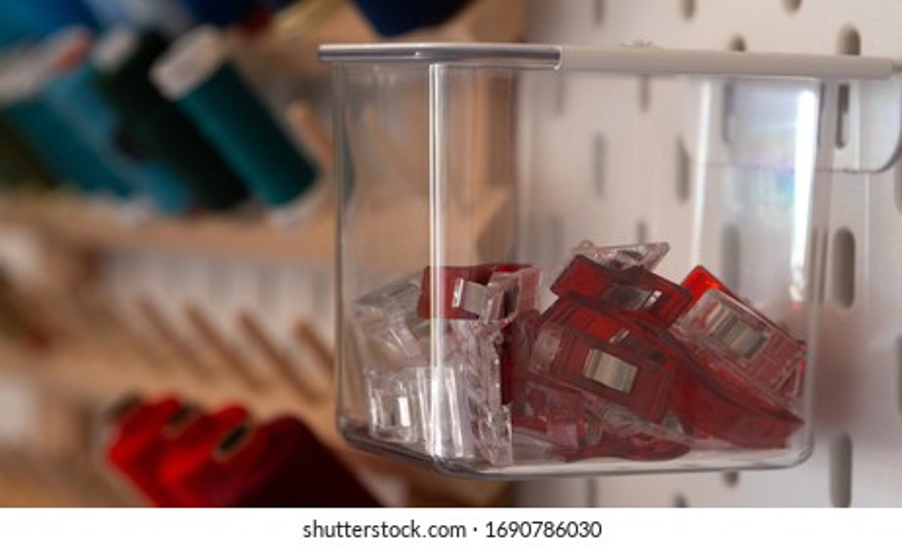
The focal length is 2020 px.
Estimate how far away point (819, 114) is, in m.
0.411
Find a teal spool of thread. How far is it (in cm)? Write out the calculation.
Pixel: (161, 118)
Edge pixels: (104, 38), (229, 208)
Span in pixels = sqrt((229 - 104)**2 + (208 - 38)**2) = 211 px
True span ~ 6.3 cm
Distance = focal length * true span / span in pixels = 2020 * 6.3 / 211 = 60.3 cm
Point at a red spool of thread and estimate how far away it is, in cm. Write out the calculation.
Pixel: (284, 469)
Edge pixels: (215, 454), (379, 504)
Span in pixels = sqrt((379 - 215)**2 + (504 - 454)**2) = 171 px
True span ~ 4.0 cm
Distance = focal length * true span / span in pixels = 2020 * 4.0 / 171 = 47.3 cm
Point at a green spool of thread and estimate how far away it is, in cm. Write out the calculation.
Pixel: (233, 118)
Edge pixels: (174, 43), (299, 198)
Span in pixels = sqrt((299 - 174)**2 + (198 - 43)**2) = 199 px
True span ~ 5.6 cm
Distance = focal length * true span / span in pixels = 2020 * 5.6 / 199 = 56.8 cm
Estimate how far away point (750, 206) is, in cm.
42.4
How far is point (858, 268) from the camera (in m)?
0.423
